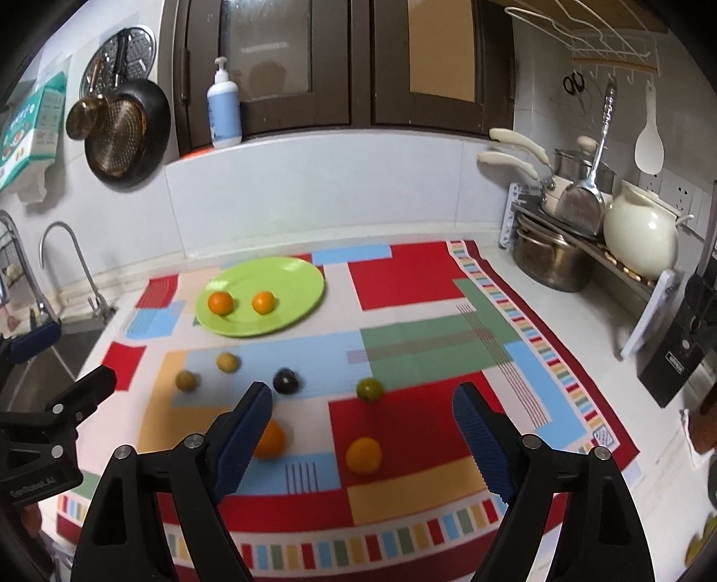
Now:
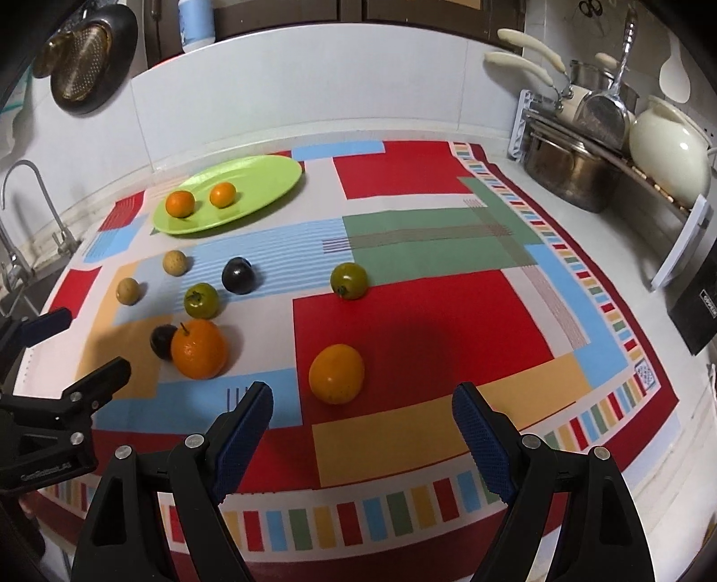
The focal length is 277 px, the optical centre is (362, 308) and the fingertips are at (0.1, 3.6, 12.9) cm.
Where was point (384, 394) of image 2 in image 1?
[395, 466]
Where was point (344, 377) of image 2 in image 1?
[368, 456]
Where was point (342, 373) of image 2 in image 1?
[366, 454]
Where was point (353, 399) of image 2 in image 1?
[376, 471]
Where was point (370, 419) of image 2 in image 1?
[387, 482]
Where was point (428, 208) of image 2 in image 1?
[428, 318]
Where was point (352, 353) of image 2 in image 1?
[373, 442]
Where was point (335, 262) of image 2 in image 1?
[357, 372]
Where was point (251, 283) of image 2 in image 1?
[296, 388]
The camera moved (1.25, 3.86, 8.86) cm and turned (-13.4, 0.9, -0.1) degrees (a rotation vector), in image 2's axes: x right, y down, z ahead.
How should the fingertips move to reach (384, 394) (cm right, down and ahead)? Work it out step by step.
In image 1: (395, 466)
Lens distortion: too large to triangulate
Estimated depth ≈ 16.1 cm
Right of the camera ≈ 1.3 cm
Down from the camera ≈ 5.2 cm
Offset = (right, down, depth) - fingertips = (1.3, 5.2, 16.1) - (0.1, 3.6, 12.9) = (1.2, 1.6, 3.2) cm
Between the fingers? no
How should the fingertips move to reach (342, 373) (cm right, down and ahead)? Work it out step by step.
In image 1: (366, 454)
Lens distortion: too large to triangulate
Estimated depth ≈ 14.3 cm
Right of the camera ≈ -1.1 cm
Down from the camera ≈ 3.5 cm
Offset = (right, down, depth) - fingertips = (-1.1, 3.5, 14.3) - (0.1, 3.6, 12.9) = (-1.2, -0.1, 1.4) cm
Between the fingers? maybe
